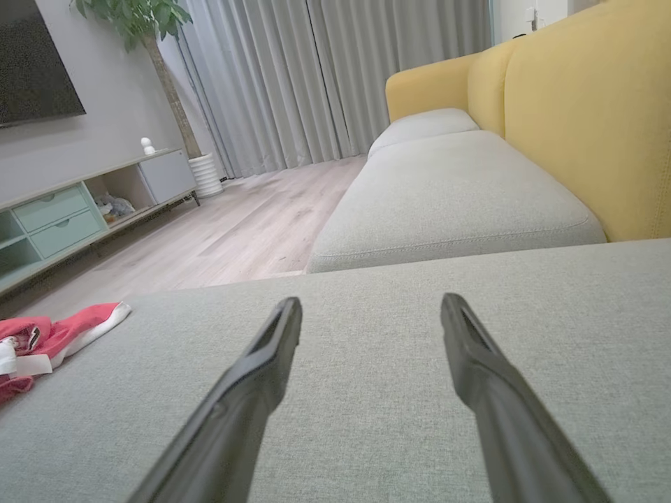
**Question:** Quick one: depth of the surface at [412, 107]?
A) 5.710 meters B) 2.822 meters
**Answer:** B)

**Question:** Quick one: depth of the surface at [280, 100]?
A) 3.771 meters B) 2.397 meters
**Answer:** A)

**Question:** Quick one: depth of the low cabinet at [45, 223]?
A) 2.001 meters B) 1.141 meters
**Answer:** A)

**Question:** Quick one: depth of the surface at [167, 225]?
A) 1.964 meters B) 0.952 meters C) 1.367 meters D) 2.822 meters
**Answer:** D)

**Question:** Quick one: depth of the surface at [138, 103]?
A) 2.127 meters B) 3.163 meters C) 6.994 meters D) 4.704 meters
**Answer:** B)

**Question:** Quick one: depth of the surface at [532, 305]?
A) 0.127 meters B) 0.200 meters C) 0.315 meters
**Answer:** C)

